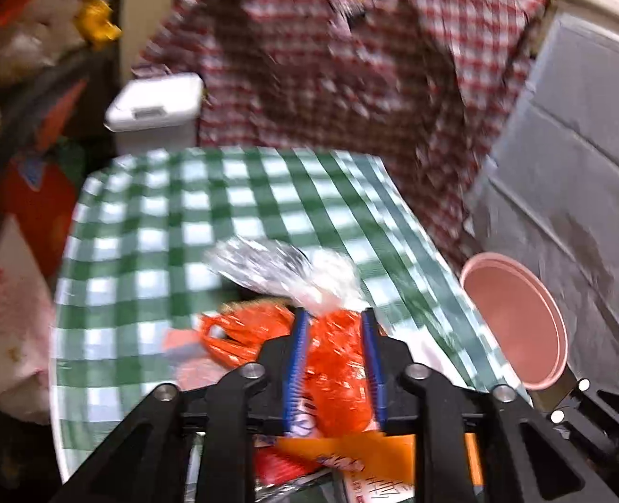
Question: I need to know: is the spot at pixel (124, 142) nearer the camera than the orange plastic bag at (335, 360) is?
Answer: No.

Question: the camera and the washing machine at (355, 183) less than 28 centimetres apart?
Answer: I can't answer that: there isn't a washing machine in the photo.

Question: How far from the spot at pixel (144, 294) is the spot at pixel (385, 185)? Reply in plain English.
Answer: The distance from the spot at pixel (385, 185) to the spot at pixel (144, 294) is 37.5 centimetres.

